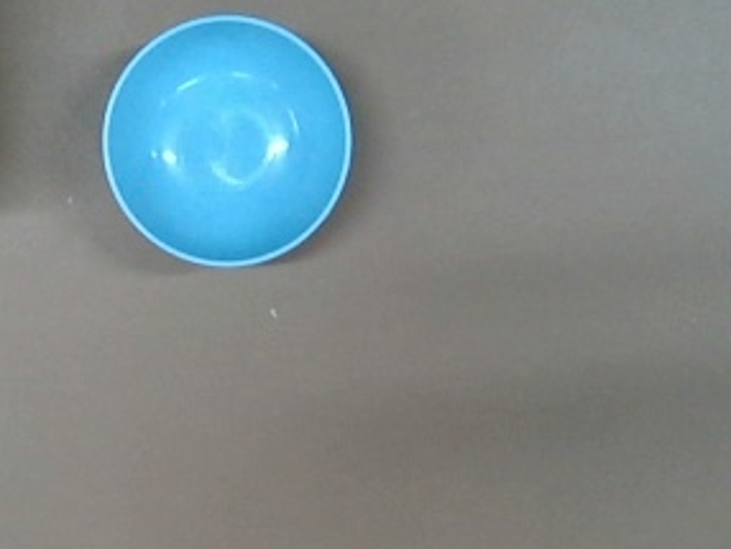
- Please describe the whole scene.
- An empty blue bowl sits on a plain grey-brown surface, seen from above. Light reflects off the inside of the bowl, and the rest of the surface is mostly bare apart from a couple of tiny pale specks.
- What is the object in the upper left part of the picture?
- It is a round, shiny blue bowl.
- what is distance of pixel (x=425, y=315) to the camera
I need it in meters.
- Looks like 0.617 meters.
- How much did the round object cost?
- I can't tell its price from the photo.
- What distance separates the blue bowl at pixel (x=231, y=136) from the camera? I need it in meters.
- It's about 0.569 meters away.
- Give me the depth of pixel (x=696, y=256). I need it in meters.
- About 0.635 meters from the camera.
